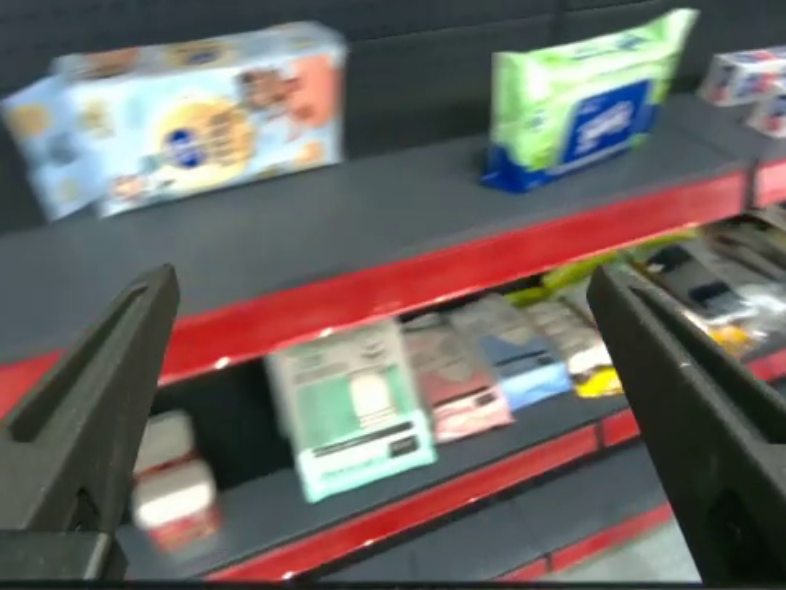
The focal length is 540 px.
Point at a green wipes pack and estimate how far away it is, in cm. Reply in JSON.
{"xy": [578, 90], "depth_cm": 40.9}
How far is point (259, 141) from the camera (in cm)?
45.2
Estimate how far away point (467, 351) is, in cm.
83.7
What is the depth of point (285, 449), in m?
0.756
